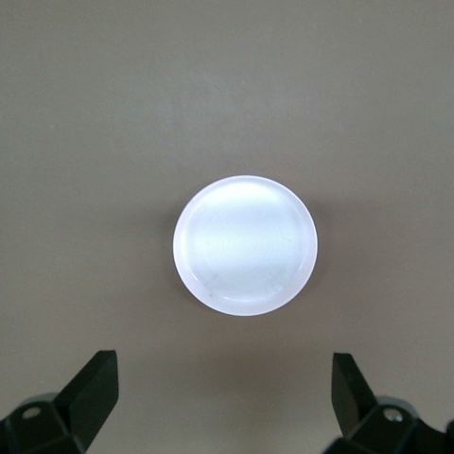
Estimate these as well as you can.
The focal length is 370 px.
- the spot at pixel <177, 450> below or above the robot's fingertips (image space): Below.
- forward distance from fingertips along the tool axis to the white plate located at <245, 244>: 33 cm.
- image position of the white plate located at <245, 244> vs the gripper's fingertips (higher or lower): Higher.
